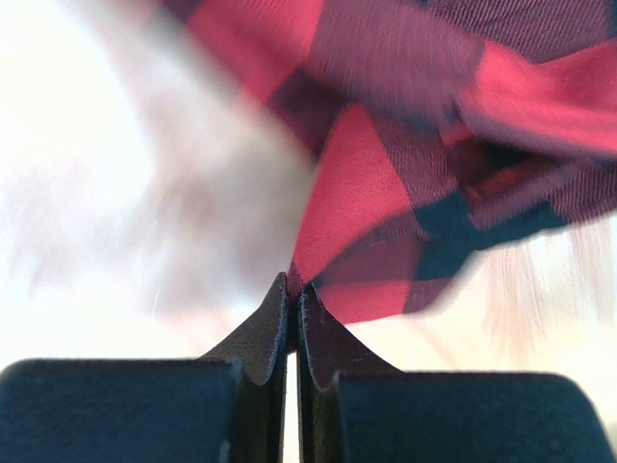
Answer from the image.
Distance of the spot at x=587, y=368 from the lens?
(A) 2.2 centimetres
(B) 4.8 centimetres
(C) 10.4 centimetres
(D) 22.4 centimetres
(D)
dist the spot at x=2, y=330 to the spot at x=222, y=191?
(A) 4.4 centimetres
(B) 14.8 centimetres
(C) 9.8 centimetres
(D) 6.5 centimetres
(B)
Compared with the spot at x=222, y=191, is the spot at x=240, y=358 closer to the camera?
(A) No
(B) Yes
(B)
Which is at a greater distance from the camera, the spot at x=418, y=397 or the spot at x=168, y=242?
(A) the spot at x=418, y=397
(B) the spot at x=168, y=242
(B)
